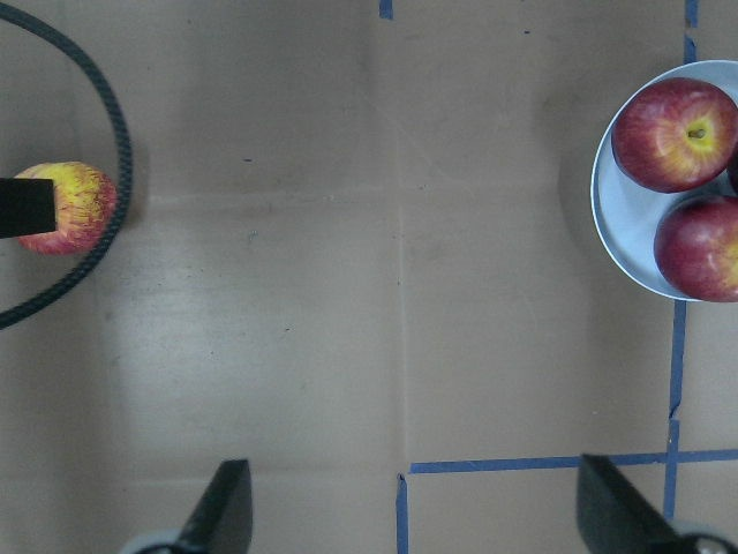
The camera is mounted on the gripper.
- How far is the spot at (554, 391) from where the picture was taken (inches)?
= 17.8
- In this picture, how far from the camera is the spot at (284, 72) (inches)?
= 16.4
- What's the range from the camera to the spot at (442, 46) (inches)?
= 16.3
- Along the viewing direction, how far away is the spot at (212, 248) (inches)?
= 17.1
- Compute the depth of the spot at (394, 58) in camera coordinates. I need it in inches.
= 16.4
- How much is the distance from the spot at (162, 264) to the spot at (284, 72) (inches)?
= 7.2
